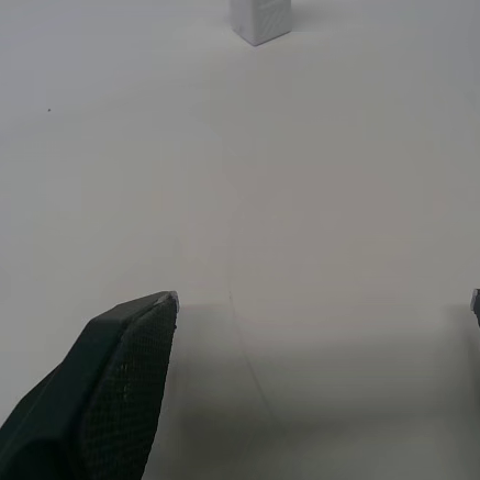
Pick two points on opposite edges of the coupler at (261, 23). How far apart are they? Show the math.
True size ~ 2.8 cm
Edge pixels: (230, 23), (291, 23)
Size in pixels = 291 - 230 = 61 px
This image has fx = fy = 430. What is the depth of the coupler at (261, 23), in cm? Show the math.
Distance from the camera = focal length * true size / size in pixels = 430 * 2.8 / 61 = 19.7 cm
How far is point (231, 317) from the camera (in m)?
0.114
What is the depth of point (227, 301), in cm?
11.6
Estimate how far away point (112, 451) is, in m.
0.065
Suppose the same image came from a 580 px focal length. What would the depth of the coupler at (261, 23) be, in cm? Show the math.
Distance from the camera = focal length * true size / size in pixels = 580 * 2.8 / 61 = 26.6 cm
